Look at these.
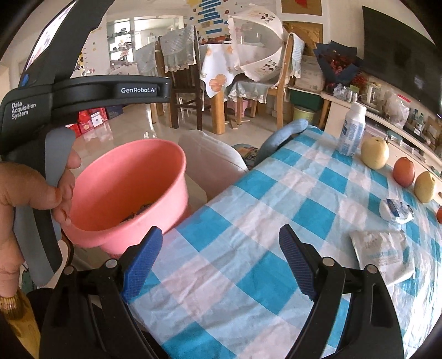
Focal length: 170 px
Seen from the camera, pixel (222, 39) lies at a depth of 1.203 m.
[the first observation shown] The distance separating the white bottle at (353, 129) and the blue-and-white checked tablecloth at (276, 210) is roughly 0.288 m.
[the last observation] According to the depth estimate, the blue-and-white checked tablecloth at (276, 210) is 0.228 m from the camera.
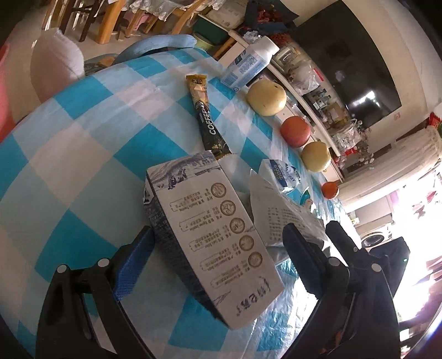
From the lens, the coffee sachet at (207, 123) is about 0.194 m away.
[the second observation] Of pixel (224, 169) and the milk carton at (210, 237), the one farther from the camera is pixel (224, 169).
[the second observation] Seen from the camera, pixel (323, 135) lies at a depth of 1.290 m.
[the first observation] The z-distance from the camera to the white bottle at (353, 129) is 0.292 m.
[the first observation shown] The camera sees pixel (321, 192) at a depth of 0.250 m.
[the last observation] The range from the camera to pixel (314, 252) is 0.076 m.
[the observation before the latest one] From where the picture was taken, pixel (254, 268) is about 0.166 m away.
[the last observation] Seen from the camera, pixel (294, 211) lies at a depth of 0.166 m.
